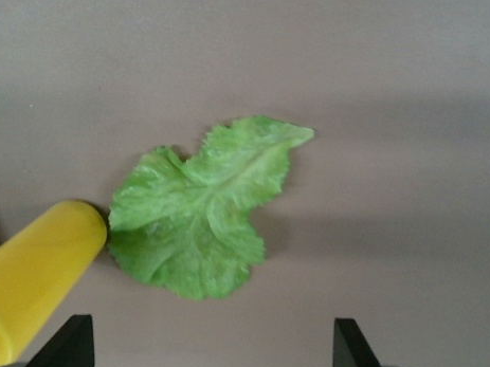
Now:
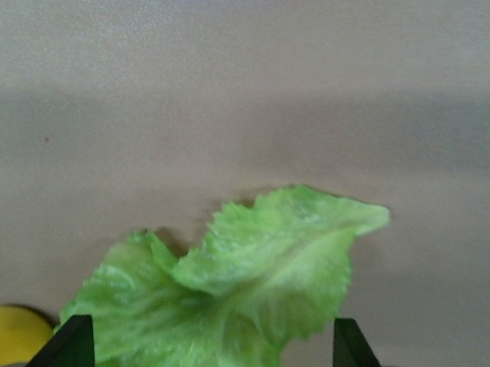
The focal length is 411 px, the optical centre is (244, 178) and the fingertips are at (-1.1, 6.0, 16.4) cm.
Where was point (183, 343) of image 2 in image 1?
[188, 219]
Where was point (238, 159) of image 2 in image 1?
[221, 100]
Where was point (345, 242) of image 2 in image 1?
[287, 150]
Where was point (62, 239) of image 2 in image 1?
[109, 153]
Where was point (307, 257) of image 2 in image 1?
[264, 160]
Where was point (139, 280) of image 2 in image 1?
[161, 174]
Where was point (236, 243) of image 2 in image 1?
[221, 151]
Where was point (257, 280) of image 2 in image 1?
[234, 176]
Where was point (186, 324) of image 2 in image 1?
[190, 204]
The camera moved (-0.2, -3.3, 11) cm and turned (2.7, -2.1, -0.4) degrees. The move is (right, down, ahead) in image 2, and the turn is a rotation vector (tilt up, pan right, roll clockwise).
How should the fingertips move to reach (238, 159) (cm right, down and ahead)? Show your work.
Same point in image 1: (221, 100)
Lens distortion: small
With the camera's turn undone = (221, 100) rotated by (-2.7, 2.1, 0.4) degrees = (237, 120)
Disparity in y = 120 - 159 = -39 px
Pixels from centre = 120 - 178 = -58 px
Depth = (focal length × move down - pixels from centre × move ahead) / disparity = (411 × (-3.3) - (-58) × 11) / (-39) = (-1356.3 - (-638)) / (-39) = -718.3 / (-39) = 18.4 cm
Right of the camera = (x - centre x) × depth / focal length = (238 - 244) × 18.4 / 411 = -0.3 cm
Down from the camera = (y - centre y) × depth / focal length = (159 - 178) × 18.4 / 411 = -0.9 cm
Offset = (right, down, depth) - fingertips = (-0.3, -0.9, 18.4) - (-1.1, 6.0, 16.4) = (0.8, -6.9, 2.0) cm
Between the fingers? no
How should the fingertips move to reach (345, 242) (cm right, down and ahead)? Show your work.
Same point in image 1: (287, 150)
Lens distortion: small
With the camera's turn undone = (287, 150) rotated by (-2.7, 2.1, 0.4) degrees = (302, 170)
Disparity in y = 170 - 242 = -72 px
Pixels from centre = 170 - 178 = -8 px
Depth = (focal length × move down - pixels from centre × move ahead) / disparity = (411 × (-3.3) - (-8) × 11) / (-72) = (-1356.3 - (-88)) / (-72) = -1268.3 / (-72) = 17.6 cm
Right of the camera = (x - centre x) × depth / focal length = (345 - 244) × 17.6 / 411 = 4.3 cm
Down from the camera = (y - centre y) × depth / focal length = (242 - 178) × 17.6 / 411 = 2.7 cm
Offset = (right, down, depth) - fingertips = (4.3, 2.7, 17.6) - (-1.1, 6.0, 16.4) = (5.4, -3.3, 1.2) cm
Between the fingers? no
